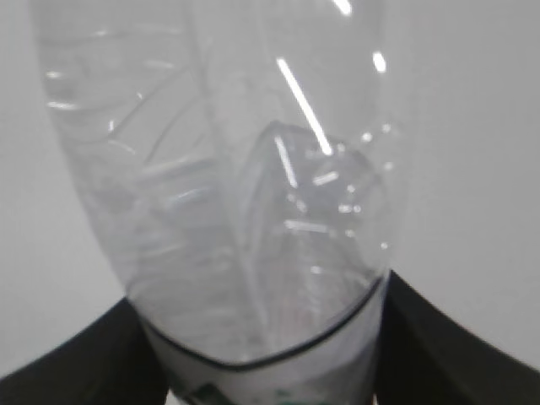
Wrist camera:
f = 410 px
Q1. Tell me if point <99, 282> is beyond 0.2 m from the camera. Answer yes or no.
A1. yes

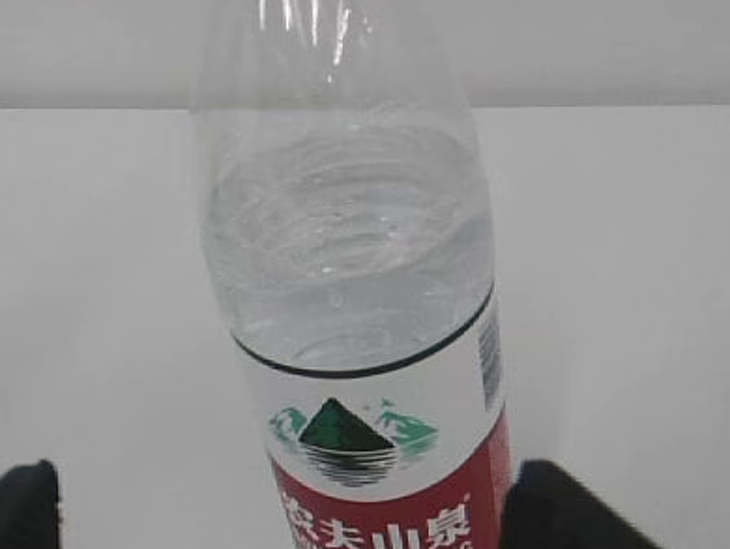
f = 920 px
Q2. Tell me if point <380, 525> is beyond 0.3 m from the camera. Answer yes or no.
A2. no

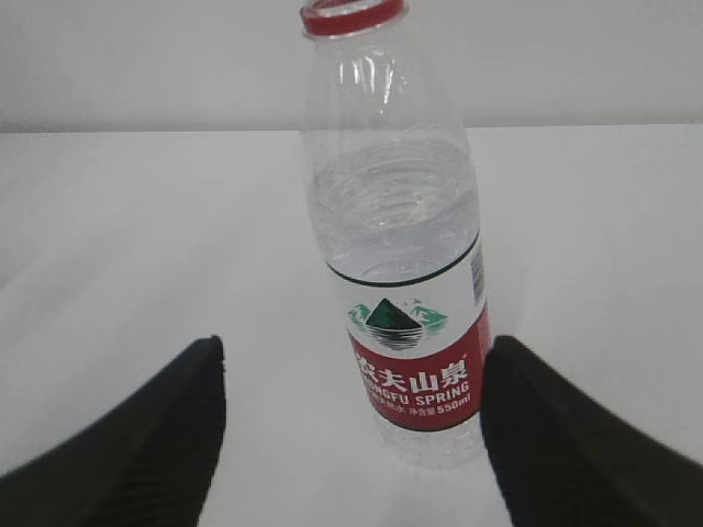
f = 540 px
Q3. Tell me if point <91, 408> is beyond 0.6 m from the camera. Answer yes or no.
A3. no

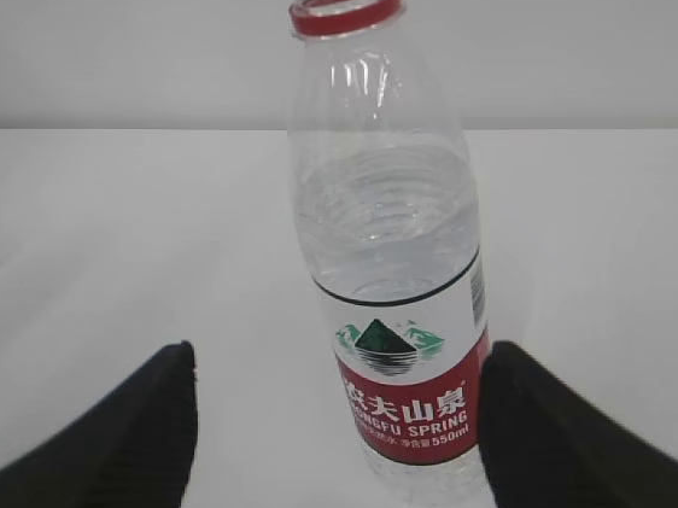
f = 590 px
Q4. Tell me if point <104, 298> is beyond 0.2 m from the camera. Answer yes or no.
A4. yes

